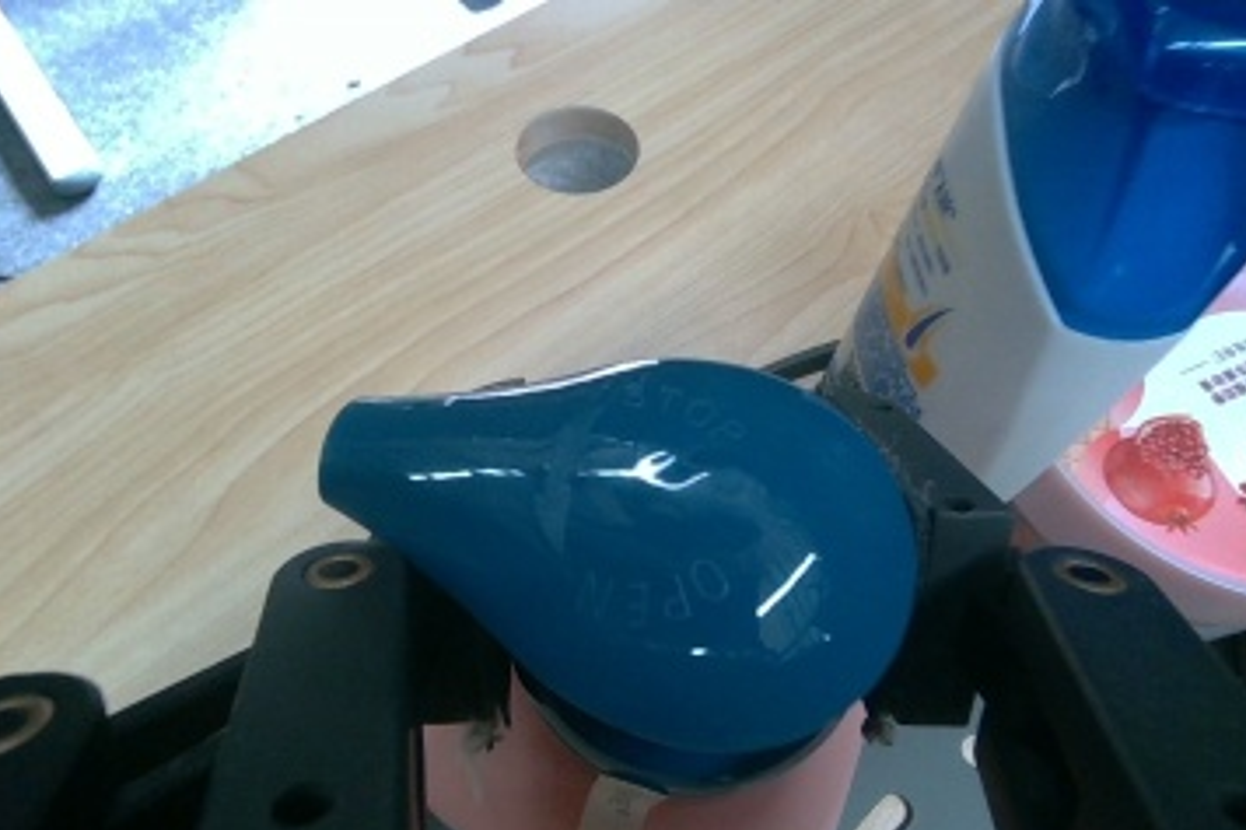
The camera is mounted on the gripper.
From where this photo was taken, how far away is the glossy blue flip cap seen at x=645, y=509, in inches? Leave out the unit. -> 2.7
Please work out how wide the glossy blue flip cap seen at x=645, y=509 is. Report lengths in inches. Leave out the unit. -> 1.7
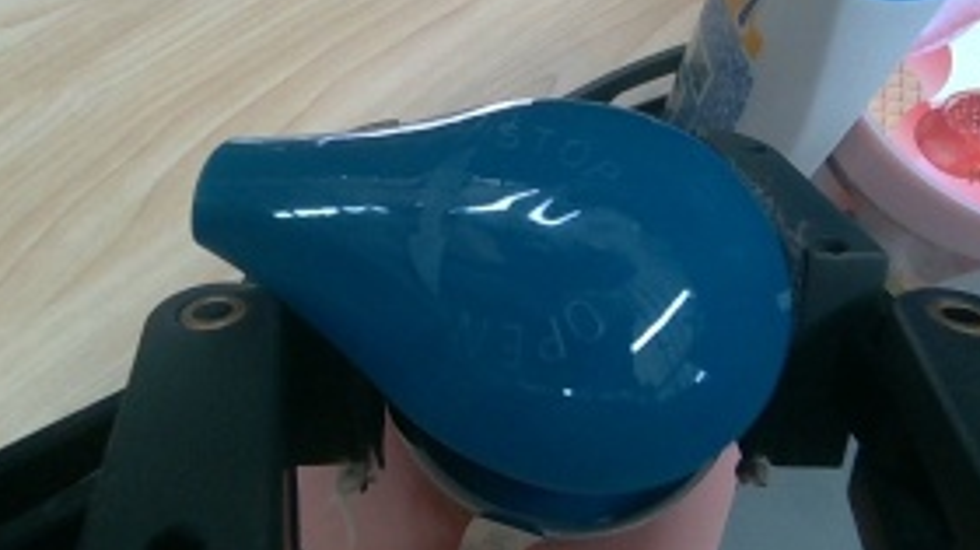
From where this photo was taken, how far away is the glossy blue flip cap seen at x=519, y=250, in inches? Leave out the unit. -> 2.7
